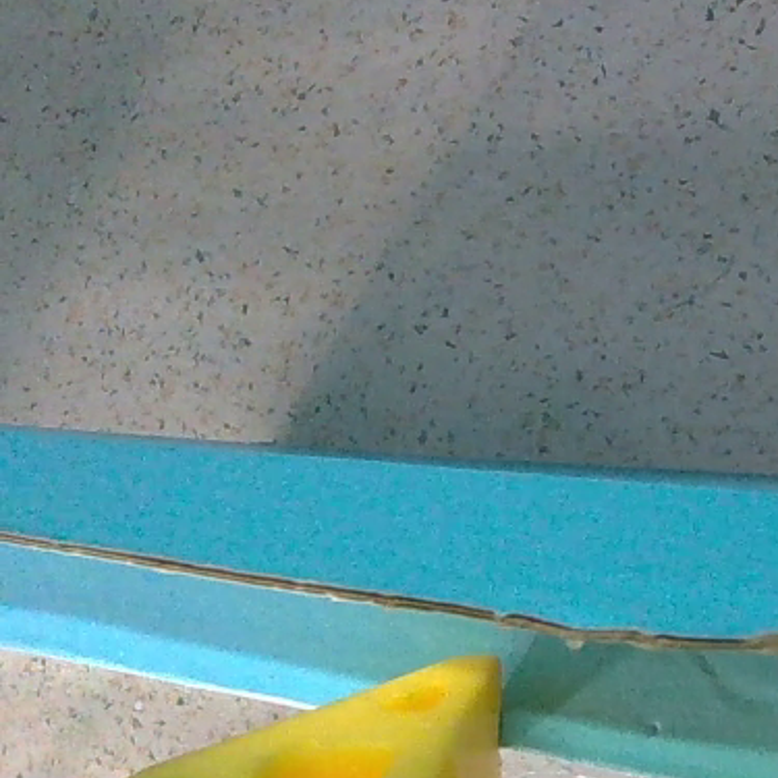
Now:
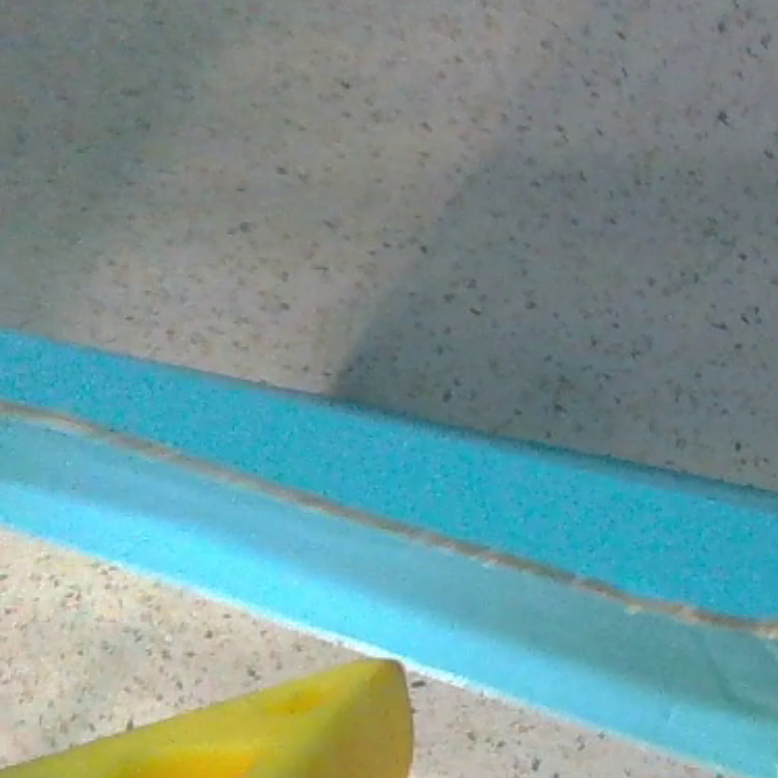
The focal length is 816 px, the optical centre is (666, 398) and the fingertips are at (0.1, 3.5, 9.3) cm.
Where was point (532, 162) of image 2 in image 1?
[505, 175]
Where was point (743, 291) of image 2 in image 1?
[744, 315]
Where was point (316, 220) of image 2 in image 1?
[275, 247]
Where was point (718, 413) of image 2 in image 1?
[721, 454]
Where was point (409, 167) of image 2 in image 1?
[372, 184]
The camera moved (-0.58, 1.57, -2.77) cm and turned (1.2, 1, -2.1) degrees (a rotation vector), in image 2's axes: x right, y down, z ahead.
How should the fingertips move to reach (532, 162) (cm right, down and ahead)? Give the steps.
Match in image 1: (505, 175)
Lens distortion: small
With the camera's turn undone = (505, 175) rotated by (-1.2, -1, 2.1) degrees = (499, 187)
Shift in x = 499 - 532 = -33 px
Pixels from centre = 499 - 666 = -167 px
Depth = (focal length * move right - pixels from centre * move ahead) / shift = (816 * (-0.58) - (-167) * (-2.77)) / (-33) = (-473.28 - 462.59) / (-33) = -935.87 / (-33) = 28.4 cm
Right of the camera = (x - centre x) * depth / focal length = (532 - 666) * 28.4 / 816 = -4.7 cm
Down from the camera = (y - centre y) * depth / focal length = (162 - 398) * 28.4 / 816 = -8.2 cm
From the fingertips = (right, down, depth) - fingertips = (-4.7, -8.2, 28.4) - (0.1, 3.5, 9.3) = (-4.8, -11.7, 19.1) cm
If I closed now, would that point be between the fingertips? no
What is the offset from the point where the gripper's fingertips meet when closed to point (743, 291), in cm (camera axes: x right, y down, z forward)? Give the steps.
Match in image 1: (744, 315)
Lens distortion: small
With the camera's turn undone = (744, 315) rotated by (-1.2, -1, 2.1) degrees = (732, 335)
Shift in y = 335 - 291 = 44 px
Pixels from centre = 335 - 398 = -63 px
Depth = (focal length * move down - pixels from centre * move ahead) / shift = (816 * 1.57 - (-63) * (-2.77)) / 44 = (1281.12 - 174.51) / 44 = 1106.61 / 44 = 25.2 cm
Right of the camera = (x - centre x) * depth / focal length = (743 - 666) * 25.2 / 816 = 2.4 cm
Down from the camera = (y - centre y) * depth / focal length = (291 - 398) * 25.2 / 816 = -3.3 cm
From the fingertips = (right, down, depth) - fingertips = (2.4, -3.3, 25.2) - (0.1, 3.5, 9.3) = (2.3, -6.8, 15.9) cm
If I closed now, would that point be between the fingertips? no
